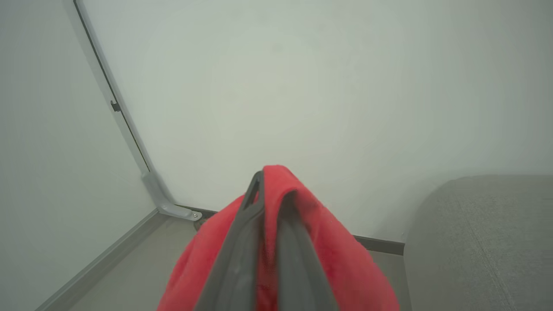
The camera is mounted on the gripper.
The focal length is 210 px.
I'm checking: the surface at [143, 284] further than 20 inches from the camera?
yes
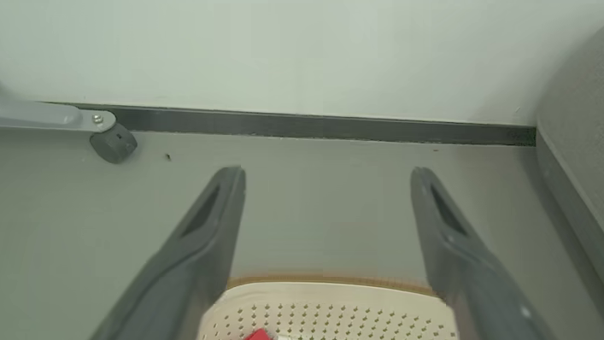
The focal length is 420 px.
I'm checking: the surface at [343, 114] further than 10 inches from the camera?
yes
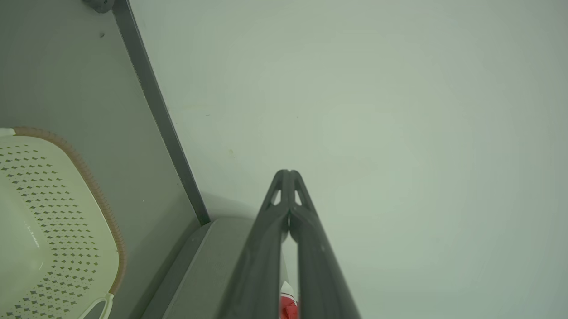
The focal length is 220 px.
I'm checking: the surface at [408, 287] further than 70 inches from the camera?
no
